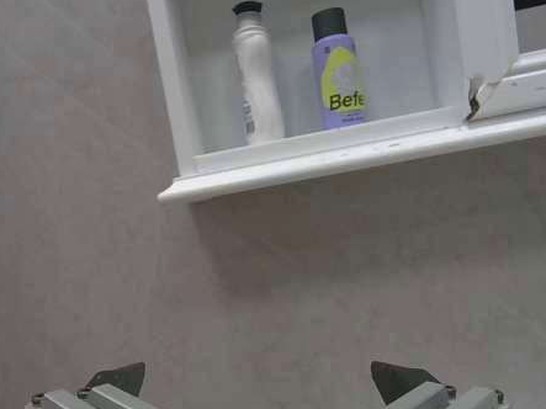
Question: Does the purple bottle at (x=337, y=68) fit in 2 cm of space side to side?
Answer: no

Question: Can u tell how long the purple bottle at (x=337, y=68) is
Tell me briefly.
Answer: Approximately 11.8 cm.

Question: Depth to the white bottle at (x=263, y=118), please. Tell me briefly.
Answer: The white bottle at (x=263, y=118) sits about 50.5 cm away.

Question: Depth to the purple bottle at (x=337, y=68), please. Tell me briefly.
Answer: I'd say 48.8 cm.

